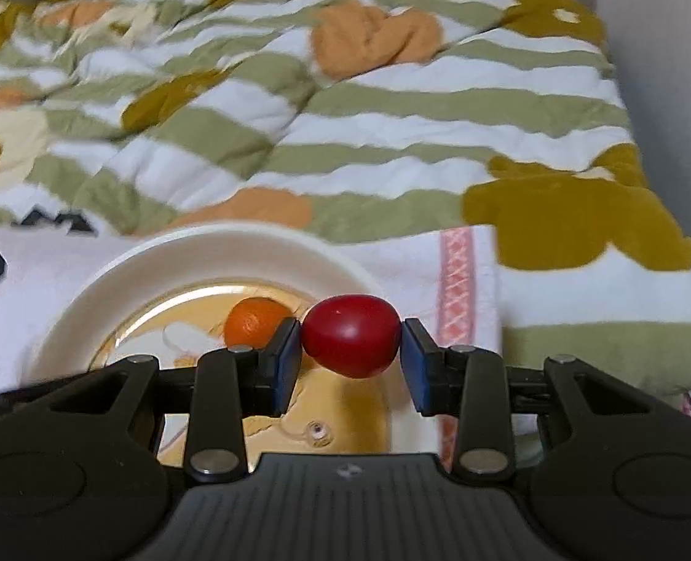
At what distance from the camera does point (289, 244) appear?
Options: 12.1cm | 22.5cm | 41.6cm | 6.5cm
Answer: 22.5cm
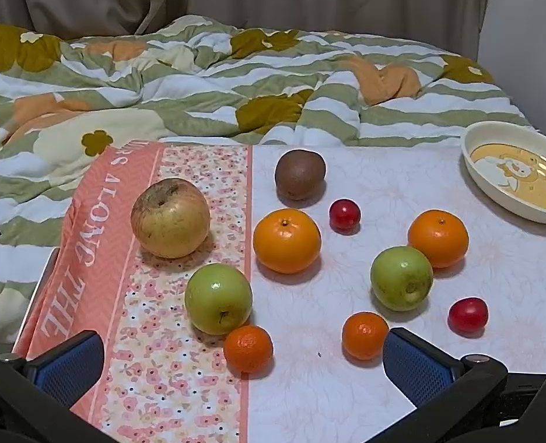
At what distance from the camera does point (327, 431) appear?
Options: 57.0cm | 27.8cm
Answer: 27.8cm
